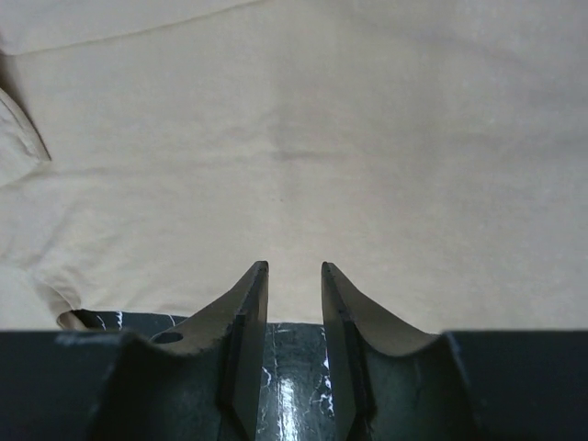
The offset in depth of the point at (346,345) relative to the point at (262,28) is -0.128 metres.
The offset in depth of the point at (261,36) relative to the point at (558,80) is 0.030 metres.
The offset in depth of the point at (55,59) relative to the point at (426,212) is 0.034 metres.
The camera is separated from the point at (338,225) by 0.229 metres.
